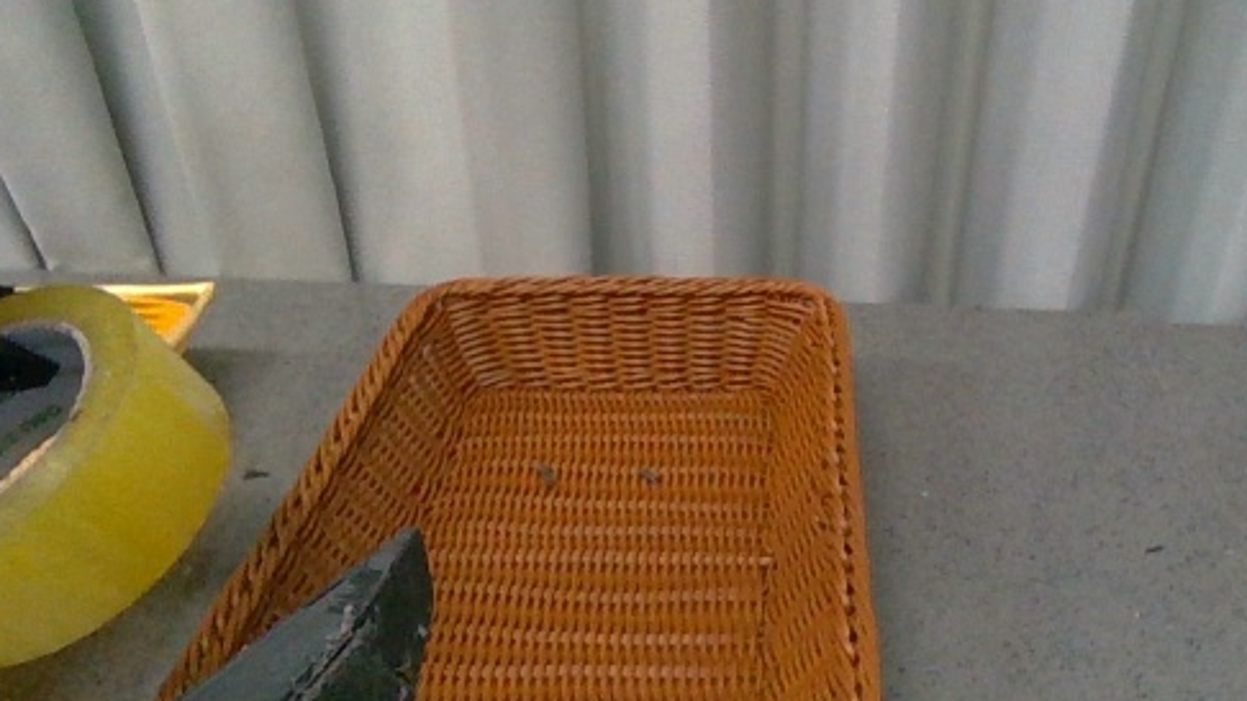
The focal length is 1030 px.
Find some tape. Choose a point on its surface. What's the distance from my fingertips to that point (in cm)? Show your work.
Where the fingertips would meet: pixel (830, 555), depth: about 10.0 cm
Tape: pixel (73, 486), depth: about 28.9 cm
Forward = object depth - fingertip depth = 28.9 - 10.0 = 18.9 cm
Right of the fingertips: about -20.1 cm
Down from the fingertips: about 2.3 cm
Straight-line distance = sqrt(forward^2 + right^2 + down^2) = sqrt(18.9^2 + (-20.1)^2 + 2.3^2) = 27.7 cm
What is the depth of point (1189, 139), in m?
0.682
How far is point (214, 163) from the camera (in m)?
0.686
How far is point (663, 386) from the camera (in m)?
0.603
